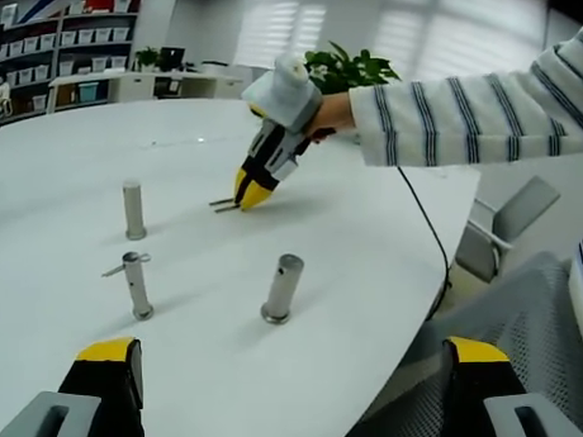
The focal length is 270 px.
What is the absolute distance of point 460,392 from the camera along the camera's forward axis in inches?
2.51

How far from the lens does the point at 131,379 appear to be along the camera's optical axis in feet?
0.232

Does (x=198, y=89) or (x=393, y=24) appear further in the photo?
(x=198, y=89)

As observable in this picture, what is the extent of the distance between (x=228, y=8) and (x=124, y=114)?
4.429 meters

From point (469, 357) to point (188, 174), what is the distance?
1.467ft

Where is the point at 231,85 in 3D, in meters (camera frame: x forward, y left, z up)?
(3.016, 0.743, 1.671)

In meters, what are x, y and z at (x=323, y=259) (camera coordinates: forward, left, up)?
(0.320, -0.039, -0.049)

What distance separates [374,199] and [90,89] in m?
4.978

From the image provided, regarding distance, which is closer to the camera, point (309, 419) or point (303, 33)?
point (309, 419)

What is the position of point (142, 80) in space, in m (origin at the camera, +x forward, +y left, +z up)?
(2.211, 1.532, 1.451)

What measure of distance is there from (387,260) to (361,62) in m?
0.814

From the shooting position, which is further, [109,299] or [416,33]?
[416,33]

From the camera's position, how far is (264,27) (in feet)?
10.335

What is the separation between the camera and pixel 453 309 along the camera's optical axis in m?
0.242

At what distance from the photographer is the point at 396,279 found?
319 mm

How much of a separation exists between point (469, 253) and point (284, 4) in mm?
3674

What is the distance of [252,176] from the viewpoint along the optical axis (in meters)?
0.354

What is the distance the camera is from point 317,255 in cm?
32.5

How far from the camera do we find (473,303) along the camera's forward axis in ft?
0.711

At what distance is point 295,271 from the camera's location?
0.196 meters

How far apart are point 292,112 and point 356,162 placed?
0.483 metres

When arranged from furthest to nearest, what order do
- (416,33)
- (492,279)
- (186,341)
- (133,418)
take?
(416,33), (492,279), (186,341), (133,418)

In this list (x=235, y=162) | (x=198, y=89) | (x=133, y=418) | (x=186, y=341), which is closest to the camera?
(x=133, y=418)
